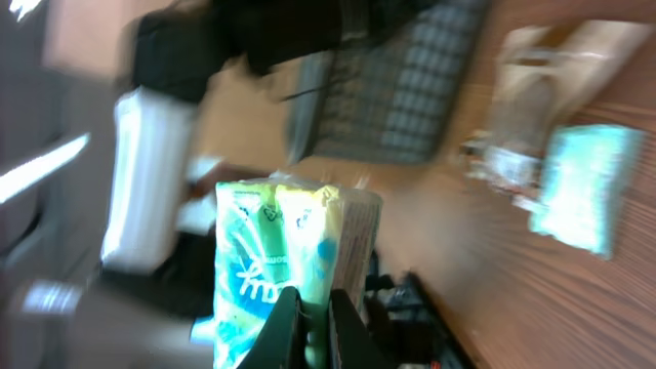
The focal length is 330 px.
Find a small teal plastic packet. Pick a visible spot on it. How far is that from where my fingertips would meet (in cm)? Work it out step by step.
Where the fingertips would meet: at (324, 305), depth ≈ 9.5 cm
Small teal plastic packet: at (592, 150), depth ≈ 32.6 cm
Forward = object depth - fingertip depth = 32.6 - 9.5 = 23.1 cm
Right of the fingertips ≈ 26.6 cm
Down from the fingertips ≈ -6.7 cm
Distance = √(forward² + right² + down²) = √(23.1² + 26.6² + (-6.7)²) = 35.9 cm
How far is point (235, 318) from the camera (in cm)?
10.7
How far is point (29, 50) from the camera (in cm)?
251.4
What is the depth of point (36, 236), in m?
2.816
